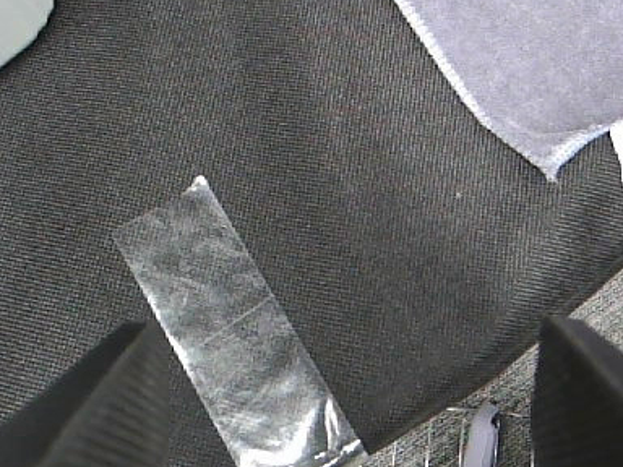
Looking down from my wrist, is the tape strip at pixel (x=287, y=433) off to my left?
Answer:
Yes
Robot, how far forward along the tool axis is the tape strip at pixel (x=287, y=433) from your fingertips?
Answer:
15.4cm
